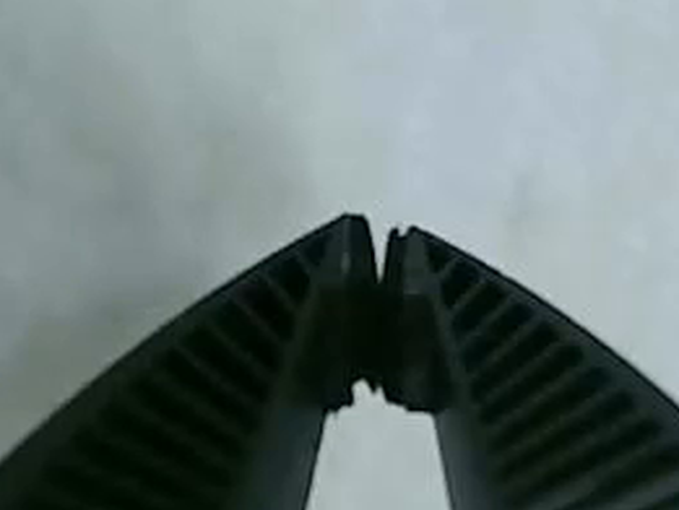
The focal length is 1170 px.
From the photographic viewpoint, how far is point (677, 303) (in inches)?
7.14

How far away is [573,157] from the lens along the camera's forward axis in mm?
171

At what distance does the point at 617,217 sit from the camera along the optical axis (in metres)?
0.176

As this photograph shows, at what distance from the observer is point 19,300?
5.98 inches

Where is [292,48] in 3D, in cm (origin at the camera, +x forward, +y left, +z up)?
(15.8, 0.6, 2.8)

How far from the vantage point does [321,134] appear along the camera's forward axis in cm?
16.0

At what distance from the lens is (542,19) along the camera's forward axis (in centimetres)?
16.6

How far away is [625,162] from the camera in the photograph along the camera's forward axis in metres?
0.174

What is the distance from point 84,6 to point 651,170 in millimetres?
86

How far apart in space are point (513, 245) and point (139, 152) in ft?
0.182

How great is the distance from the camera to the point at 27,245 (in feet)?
0.497

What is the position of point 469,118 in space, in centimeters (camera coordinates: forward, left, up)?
(16.6, -1.8, 1.9)

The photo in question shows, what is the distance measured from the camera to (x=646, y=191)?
0.578 feet

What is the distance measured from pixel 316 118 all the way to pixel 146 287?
0.031 metres

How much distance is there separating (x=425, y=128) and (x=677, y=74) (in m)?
0.042

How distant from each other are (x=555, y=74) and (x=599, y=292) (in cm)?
3.4

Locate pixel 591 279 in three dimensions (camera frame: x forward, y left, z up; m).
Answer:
(0.176, -0.038, -0.004)
